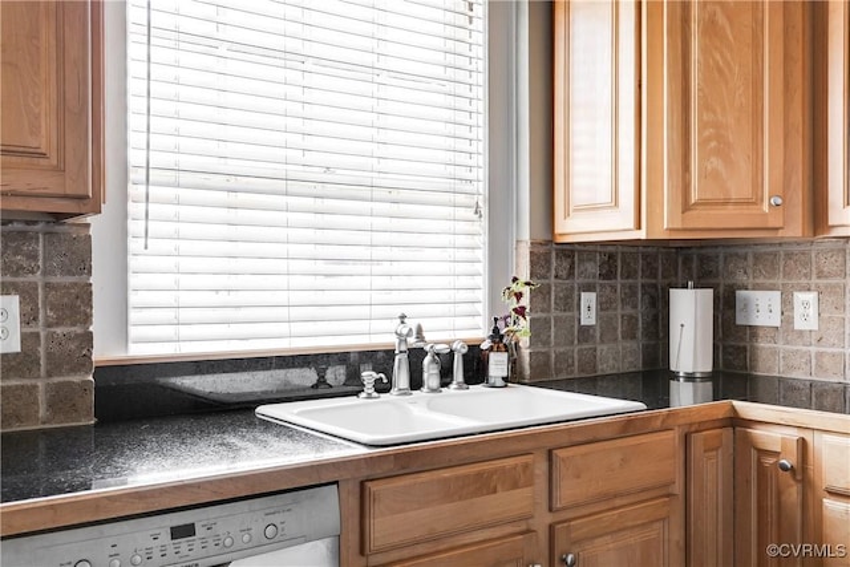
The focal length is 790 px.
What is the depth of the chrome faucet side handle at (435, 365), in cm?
213.7
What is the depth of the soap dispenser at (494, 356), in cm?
226.8
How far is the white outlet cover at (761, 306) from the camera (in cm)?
262.7
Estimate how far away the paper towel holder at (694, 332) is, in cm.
254.3
